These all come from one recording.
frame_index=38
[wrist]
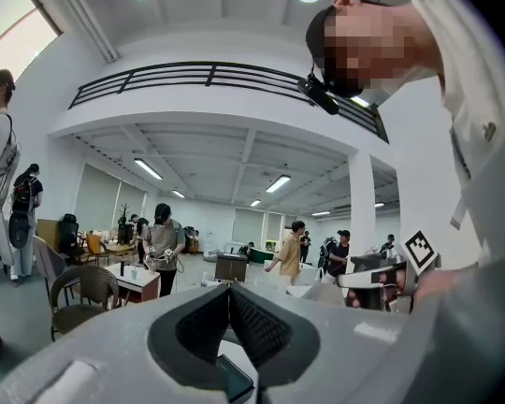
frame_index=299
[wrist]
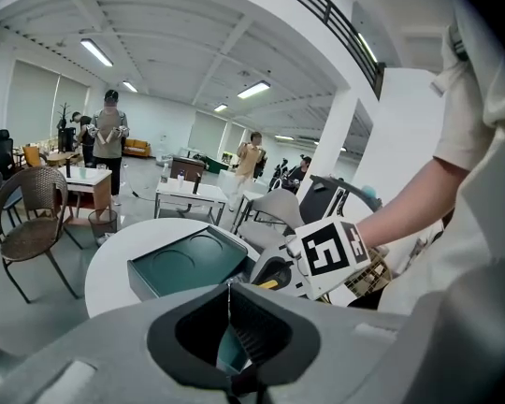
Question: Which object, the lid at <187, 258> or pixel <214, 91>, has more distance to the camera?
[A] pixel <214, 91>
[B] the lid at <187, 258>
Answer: A

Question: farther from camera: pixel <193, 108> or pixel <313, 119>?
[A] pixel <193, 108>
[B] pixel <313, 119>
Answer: A

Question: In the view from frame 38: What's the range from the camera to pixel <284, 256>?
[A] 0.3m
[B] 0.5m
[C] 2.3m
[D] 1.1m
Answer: C

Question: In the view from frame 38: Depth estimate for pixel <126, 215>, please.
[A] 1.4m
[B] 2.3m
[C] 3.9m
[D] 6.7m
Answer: C

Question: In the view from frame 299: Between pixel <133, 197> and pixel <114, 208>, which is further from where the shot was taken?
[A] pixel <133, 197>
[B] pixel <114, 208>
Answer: A

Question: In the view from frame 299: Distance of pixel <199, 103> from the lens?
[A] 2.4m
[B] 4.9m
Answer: B

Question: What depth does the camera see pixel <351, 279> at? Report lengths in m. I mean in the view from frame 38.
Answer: 0.2m.

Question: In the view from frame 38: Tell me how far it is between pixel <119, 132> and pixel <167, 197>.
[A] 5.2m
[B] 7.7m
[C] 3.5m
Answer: C

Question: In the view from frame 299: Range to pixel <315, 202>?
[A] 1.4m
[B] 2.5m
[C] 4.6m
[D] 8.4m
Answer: A

